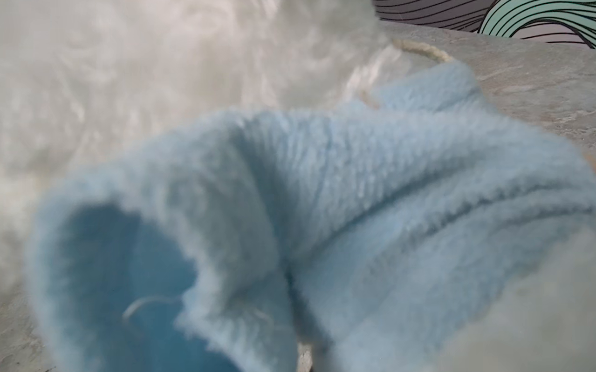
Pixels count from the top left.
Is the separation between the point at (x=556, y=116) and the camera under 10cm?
Nope

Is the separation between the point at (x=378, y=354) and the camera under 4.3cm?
Nope

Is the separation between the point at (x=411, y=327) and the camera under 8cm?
Yep

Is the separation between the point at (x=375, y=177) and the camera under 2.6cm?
Nope

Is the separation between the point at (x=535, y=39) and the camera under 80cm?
Yep

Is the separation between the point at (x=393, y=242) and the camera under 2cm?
Nope

